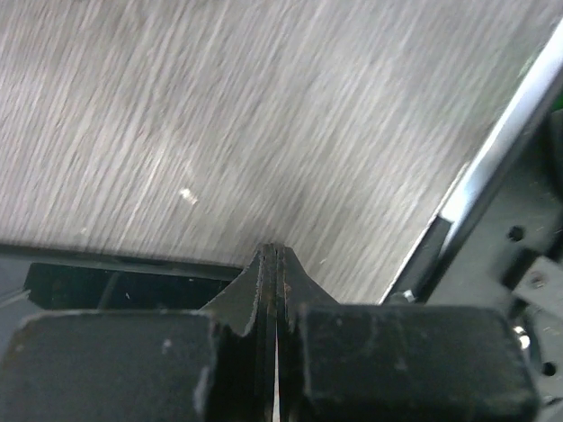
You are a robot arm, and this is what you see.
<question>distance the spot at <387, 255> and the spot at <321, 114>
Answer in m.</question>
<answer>About 0.063 m.</answer>
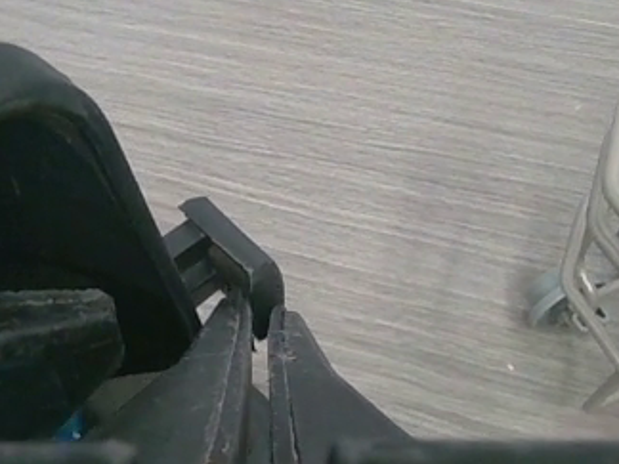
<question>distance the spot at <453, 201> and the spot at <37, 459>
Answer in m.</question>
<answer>About 0.361 m.</answer>
